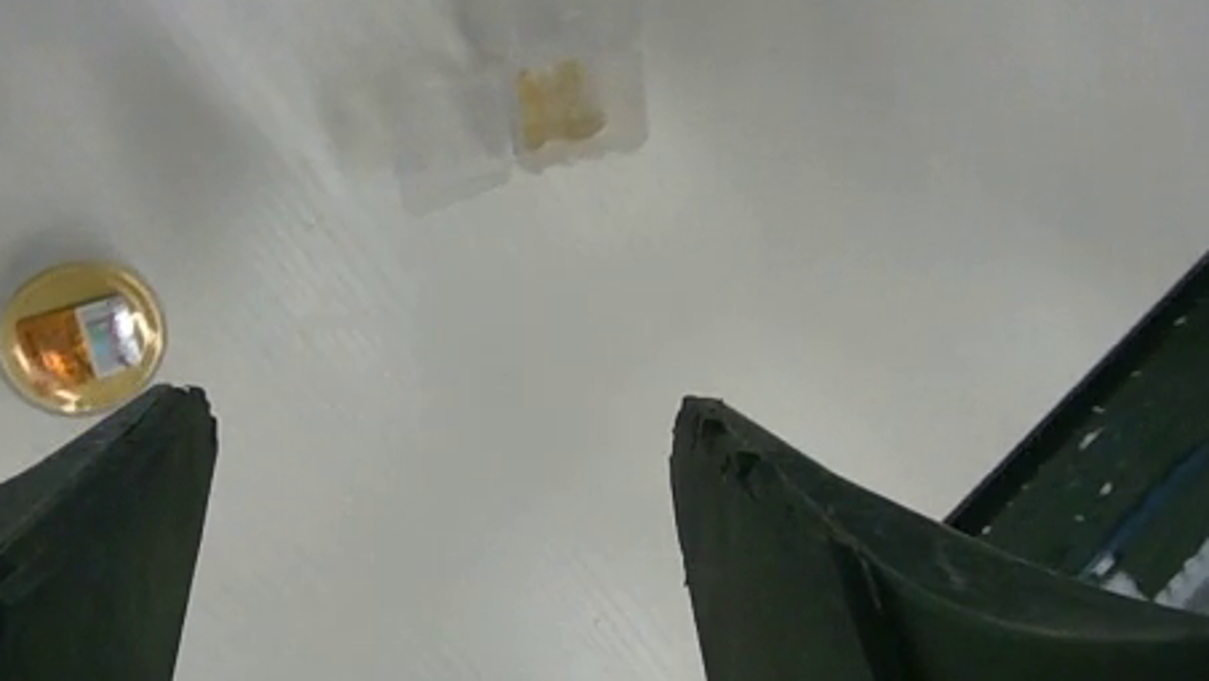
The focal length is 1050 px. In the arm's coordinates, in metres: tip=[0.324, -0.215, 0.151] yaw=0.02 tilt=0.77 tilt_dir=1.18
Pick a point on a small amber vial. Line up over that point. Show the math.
Small amber vial: pixel (81, 337)
Where the gripper would land: (253, 270)
Gap right in the image ~ -0.043 m
Gap up in the image ~ -0.011 m
Image right, in the arm's axes = (cos(yaw), sin(yaw)) = (cos(0.02), sin(0.02)) = (1.000, 0.020)
Image up, in the arm's axes = (-sin(yaw), cos(yaw)) = (-0.020, 1.000)
Move = gap right * image right + gap up * image up = -0.043 * (1.000, 0.020) + (-0.011) * (-0.020, 1.000) = (-0.043, -0.012) m
New position = tip + move = (0.324, -0.215) + (-0.043, -0.012) = (0.281, -0.227) m
Distance to move = sqrt((-0.043)**2 + (-0.012)**2) = 0.045 m
Already lined up (within 0.02 m)? 0.045 >= 0.02, so no
